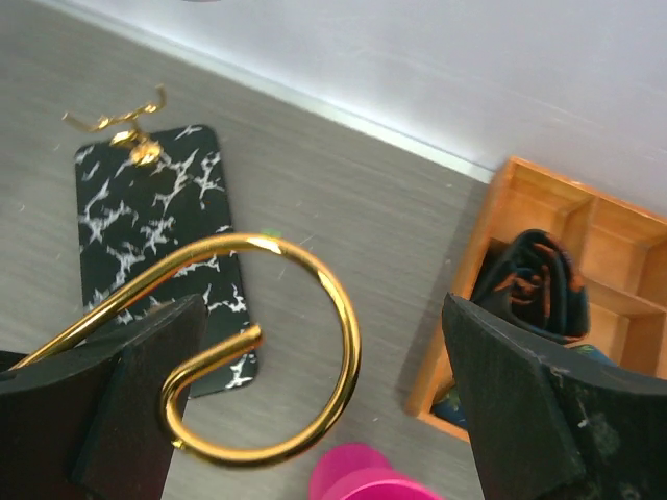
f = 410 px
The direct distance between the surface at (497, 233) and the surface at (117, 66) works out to 45.4 cm.
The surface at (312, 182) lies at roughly 42.6 cm from the camera.
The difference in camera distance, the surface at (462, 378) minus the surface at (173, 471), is -21.1 cm.
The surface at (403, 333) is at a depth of 38.4 cm.
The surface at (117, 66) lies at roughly 45.7 cm from the camera.
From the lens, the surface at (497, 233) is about 41.5 cm away.
